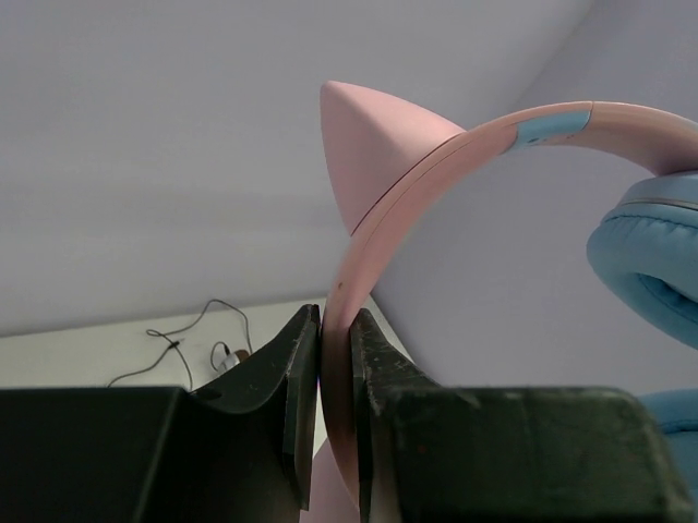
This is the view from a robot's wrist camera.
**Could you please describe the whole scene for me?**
A dark gripper is holding a pair of pink headphones with a pointed cat ear and light blue padded ear cushions. Behind it is a pale surface with a thin dark cable lying on it. Plain greyish walls fill the rest of the background.

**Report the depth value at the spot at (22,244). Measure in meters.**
Approximately 0.533 metres.

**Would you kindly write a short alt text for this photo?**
A dark two-fingered gripper holds pink and blue cat-ear headphones by the band.

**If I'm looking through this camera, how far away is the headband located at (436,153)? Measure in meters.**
Approximately 0.122 metres.

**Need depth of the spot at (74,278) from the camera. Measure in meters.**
Approximately 0.615 metres.

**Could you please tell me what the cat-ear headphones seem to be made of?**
Mostly plastic, with soft padded ear cushions.

